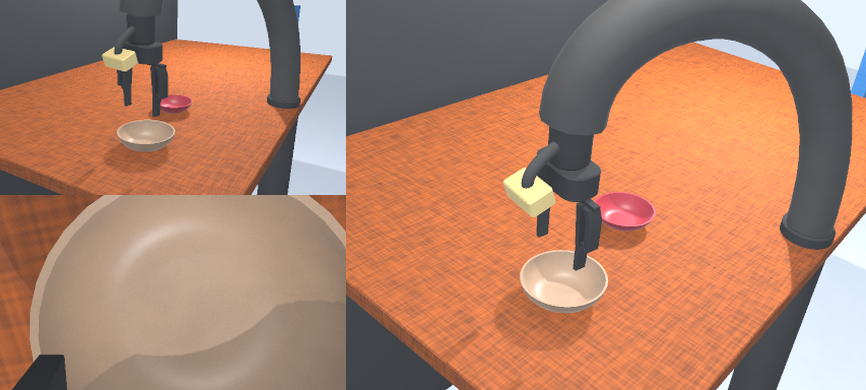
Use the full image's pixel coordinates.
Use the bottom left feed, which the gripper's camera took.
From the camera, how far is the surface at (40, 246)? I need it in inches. 7.4 inches
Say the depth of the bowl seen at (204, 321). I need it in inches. 7.6 inches
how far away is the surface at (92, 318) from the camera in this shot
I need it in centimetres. 18.7 centimetres
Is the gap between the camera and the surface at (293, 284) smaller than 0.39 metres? yes
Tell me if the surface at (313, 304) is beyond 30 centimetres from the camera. no
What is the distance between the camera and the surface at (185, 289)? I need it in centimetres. 18.9 centimetres
